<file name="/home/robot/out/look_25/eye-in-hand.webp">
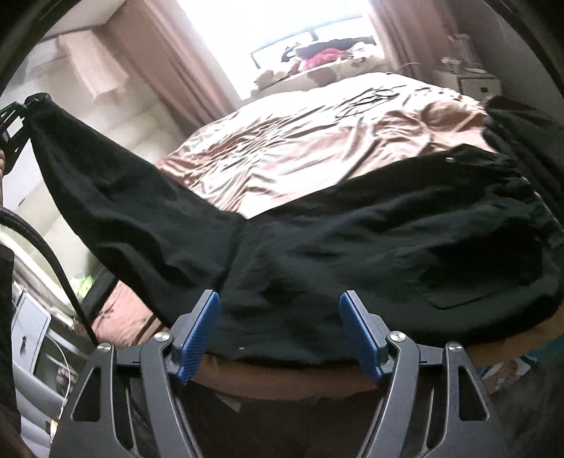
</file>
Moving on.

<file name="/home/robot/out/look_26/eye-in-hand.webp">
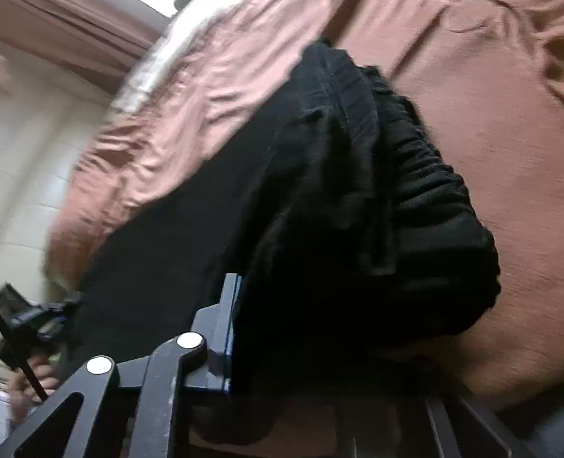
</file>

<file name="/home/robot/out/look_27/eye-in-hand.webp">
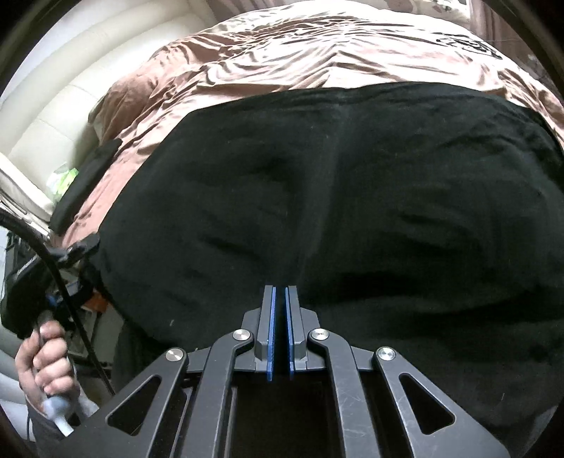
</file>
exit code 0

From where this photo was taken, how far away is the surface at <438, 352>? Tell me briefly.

Looks like 96 mm.

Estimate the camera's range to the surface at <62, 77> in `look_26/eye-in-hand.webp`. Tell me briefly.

The surface at <62, 77> in `look_26/eye-in-hand.webp` sits about 1338 mm away.

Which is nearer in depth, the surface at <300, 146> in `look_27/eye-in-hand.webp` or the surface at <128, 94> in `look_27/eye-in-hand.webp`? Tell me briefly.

The surface at <300, 146> in `look_27/eye-in-hand.webp` sits closer.

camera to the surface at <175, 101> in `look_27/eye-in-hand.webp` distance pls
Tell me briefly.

445 mm.

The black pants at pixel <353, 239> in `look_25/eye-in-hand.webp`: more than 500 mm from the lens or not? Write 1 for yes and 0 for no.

0

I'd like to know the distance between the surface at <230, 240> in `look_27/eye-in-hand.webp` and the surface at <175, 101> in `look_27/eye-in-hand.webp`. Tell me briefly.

That's roughly 497 mm.

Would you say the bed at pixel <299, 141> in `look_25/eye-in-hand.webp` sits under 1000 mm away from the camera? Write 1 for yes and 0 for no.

1

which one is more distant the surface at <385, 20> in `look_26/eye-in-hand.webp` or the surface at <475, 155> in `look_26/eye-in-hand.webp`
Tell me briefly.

The surface at <385, 20> in `look_26/eye-in-hand.webp`, I'd say.

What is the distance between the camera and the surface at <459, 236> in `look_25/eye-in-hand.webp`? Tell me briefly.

That's 157 mm.

